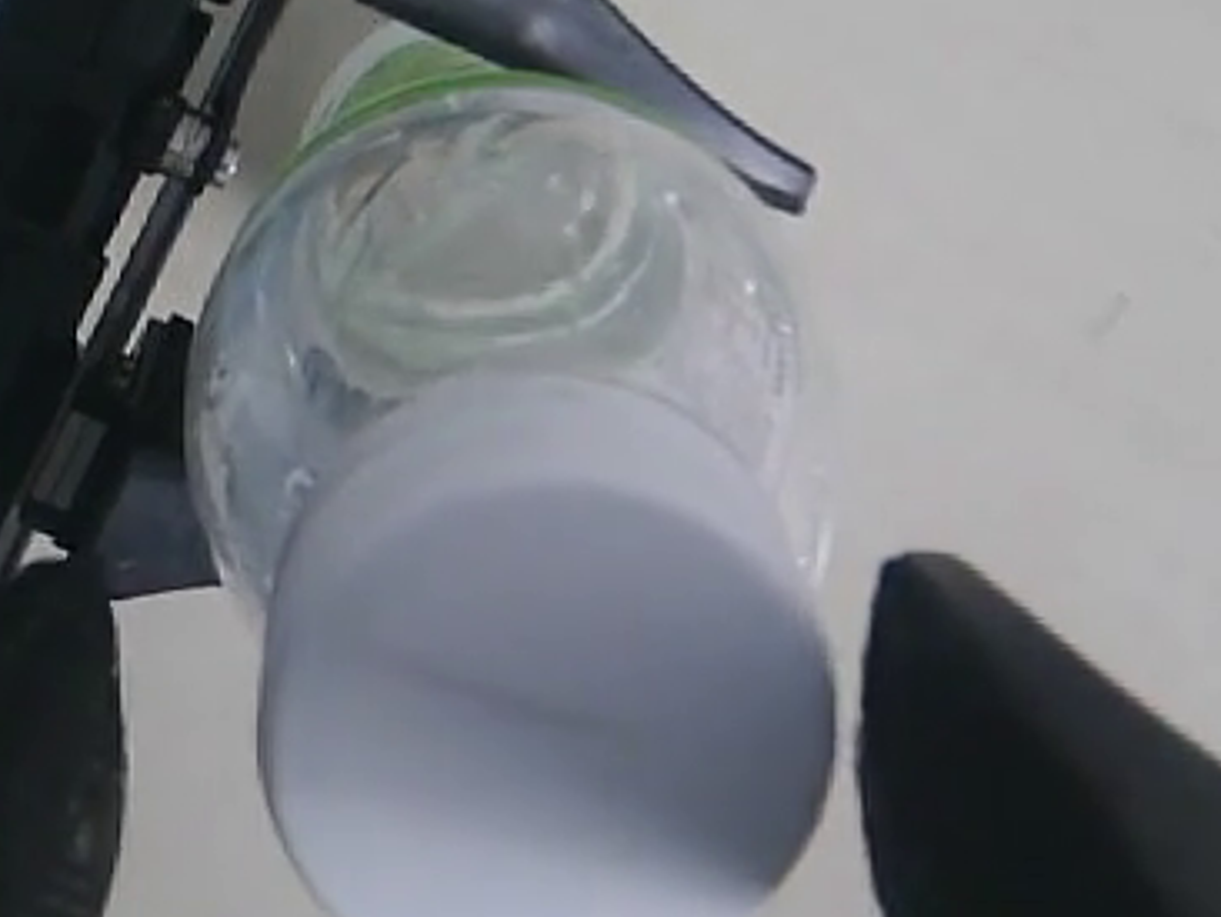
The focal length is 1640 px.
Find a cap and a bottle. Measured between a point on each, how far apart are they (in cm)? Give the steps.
Cap: pixel (545, 668), depth ≈ 10.6 cm
Bottle: pixel (508, 438), depth ≈ 10.8 cm
Offset in the image plane ≈ 1.5 cm
Depth offset = 10.8 - 10.6 = 0.2 cm
Distance = √(offset in the image plane² + depth offset²) = √(1.5² + 0.2²) = 1.5 cm
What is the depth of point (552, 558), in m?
0.106
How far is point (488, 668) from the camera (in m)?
0.106
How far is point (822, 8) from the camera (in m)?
0.329
